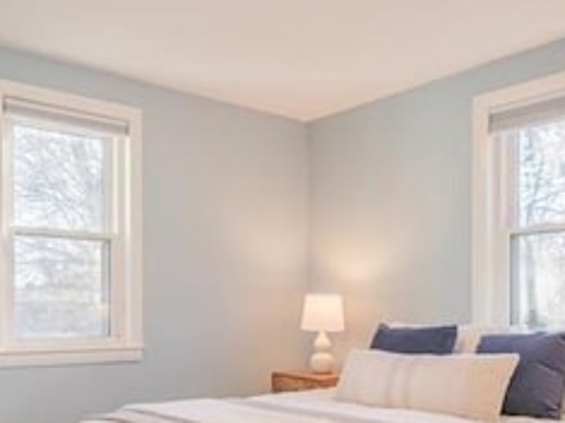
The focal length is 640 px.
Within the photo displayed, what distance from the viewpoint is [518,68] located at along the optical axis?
3.69 m

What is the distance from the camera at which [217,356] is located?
3.97 meters

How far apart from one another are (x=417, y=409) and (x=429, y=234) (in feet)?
4.84

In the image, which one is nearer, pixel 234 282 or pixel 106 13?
pixel 106 13

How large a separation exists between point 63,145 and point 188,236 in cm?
92

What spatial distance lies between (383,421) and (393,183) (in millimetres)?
2087

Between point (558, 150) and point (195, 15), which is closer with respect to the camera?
point (195, 15)

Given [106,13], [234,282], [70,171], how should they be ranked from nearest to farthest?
[106,13] < [70,171] < [234,282]

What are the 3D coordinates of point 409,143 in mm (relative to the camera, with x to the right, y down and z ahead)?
(720, -374, 4111)

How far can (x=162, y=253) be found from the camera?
377cm

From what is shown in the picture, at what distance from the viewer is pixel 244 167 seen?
4.31 meters

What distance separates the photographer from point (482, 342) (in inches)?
118

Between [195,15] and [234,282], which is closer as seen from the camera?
[195,15]

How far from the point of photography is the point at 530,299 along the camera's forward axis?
11.8 feet

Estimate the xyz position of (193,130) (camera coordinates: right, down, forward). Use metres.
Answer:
(-0.58, -0.48, 4.05)

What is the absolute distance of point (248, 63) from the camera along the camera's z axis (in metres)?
3.63

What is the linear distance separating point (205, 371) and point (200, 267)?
0.65 meters

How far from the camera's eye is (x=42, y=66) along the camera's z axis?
132 inches

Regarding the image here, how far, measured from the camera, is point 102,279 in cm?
356

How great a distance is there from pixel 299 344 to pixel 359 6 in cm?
233

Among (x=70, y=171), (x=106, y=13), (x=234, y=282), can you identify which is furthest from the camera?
(x=234, y=282)

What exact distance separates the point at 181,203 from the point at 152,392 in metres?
1.16

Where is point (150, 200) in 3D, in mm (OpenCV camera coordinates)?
(-795, -50, 3759)
